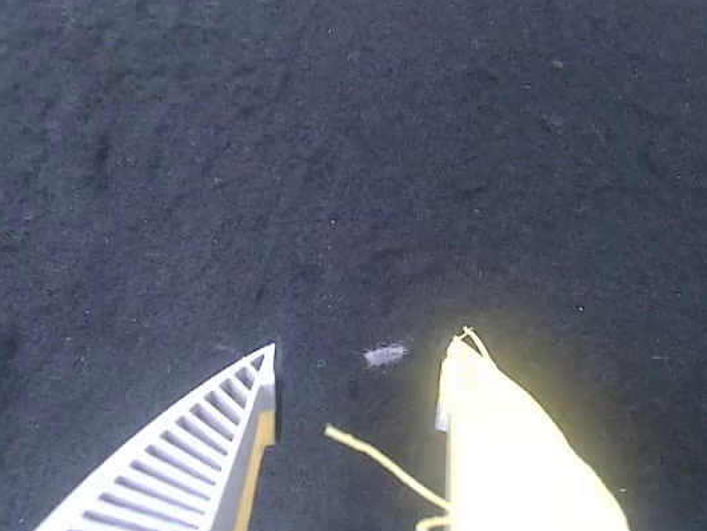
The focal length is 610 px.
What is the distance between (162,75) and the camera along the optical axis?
230 mm

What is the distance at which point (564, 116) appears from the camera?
0.238 meters

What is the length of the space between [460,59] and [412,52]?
0.020m

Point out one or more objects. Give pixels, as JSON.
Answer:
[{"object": "stray yellow thread", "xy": [388, 463]}]

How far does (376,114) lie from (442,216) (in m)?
0.049

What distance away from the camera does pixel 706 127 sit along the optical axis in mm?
241

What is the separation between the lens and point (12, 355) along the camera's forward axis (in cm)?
18.1

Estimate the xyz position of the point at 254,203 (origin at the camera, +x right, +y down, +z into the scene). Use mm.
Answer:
(-34, -22, 210)

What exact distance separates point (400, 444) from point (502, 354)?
4.4cm

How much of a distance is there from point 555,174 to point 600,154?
0.83 inches

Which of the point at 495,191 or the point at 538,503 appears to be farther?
the point at 495,191

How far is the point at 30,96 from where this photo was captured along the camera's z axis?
0.727ft

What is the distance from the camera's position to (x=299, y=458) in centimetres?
17.4

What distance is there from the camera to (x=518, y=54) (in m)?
0.251

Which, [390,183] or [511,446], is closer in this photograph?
[511,446]

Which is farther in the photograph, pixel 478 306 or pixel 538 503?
pixel 478 306

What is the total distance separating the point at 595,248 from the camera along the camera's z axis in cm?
21.2

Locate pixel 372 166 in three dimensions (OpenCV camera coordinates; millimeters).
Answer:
(7, -36, 221)
